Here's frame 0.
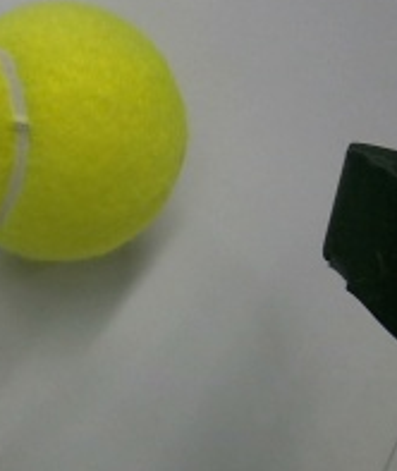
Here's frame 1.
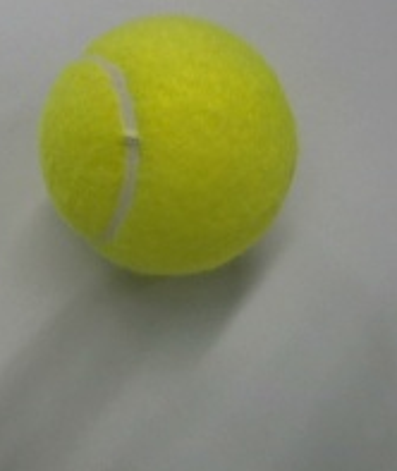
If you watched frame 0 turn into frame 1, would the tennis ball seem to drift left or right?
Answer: right
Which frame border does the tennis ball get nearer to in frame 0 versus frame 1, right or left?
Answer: left
